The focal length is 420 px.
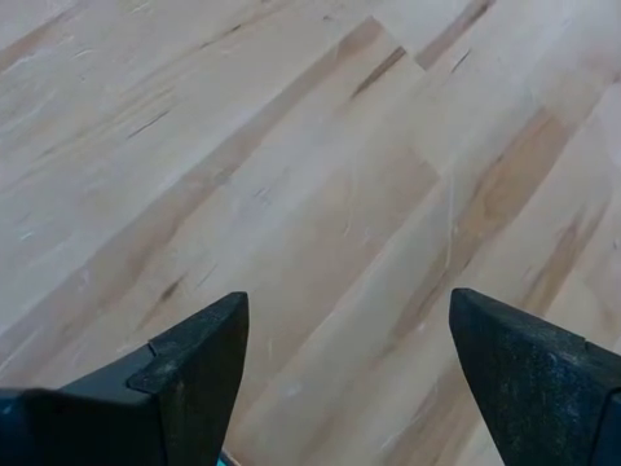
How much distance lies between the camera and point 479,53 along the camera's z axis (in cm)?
24.5

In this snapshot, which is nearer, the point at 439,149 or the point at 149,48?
the point at 149,48

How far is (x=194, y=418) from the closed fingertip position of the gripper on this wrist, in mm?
49

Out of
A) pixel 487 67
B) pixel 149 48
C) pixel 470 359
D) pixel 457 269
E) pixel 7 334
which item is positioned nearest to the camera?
pixel 470 359

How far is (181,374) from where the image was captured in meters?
0.07

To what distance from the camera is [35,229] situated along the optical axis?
161 mm

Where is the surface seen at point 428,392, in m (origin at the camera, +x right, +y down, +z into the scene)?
(0.055, 0.074, 0.194)

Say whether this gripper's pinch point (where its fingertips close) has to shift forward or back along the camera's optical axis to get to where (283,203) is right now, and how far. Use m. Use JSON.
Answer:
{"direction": "forward", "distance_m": 0.082}

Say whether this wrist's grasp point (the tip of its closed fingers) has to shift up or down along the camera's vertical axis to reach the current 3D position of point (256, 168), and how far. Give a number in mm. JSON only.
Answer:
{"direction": "up", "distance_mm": 49}

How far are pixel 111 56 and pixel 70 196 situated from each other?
65 millimetres

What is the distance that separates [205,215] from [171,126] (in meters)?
0.04

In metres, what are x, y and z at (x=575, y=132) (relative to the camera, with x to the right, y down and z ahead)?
(0.161, -0.061, 0.255)

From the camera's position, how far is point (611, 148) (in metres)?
0.26

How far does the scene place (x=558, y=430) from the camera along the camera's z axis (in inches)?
2.62

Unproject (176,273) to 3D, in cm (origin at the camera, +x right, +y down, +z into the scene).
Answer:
(-5.5, 1.7, 17.2)

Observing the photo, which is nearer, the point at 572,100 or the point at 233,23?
the point at 233,23

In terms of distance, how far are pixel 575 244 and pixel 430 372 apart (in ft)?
0.39

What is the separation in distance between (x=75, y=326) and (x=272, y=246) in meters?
0.08

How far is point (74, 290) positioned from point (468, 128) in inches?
8.21

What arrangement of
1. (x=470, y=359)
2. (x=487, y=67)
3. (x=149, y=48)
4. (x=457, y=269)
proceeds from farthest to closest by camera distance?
(x=487, y=67)
(x=457, y=269)
(x=149, y=48)
(x=470, y=359)

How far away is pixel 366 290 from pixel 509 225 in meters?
0.09

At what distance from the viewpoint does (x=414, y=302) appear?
0.20 m

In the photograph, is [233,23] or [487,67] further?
[487,67]

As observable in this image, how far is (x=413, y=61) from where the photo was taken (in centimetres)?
23.0

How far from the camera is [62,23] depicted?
0.18 m

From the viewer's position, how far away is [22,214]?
0.16 m

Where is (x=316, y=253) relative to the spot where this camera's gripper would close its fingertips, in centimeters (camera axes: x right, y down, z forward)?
(-0.6, -1.1, 8.2)
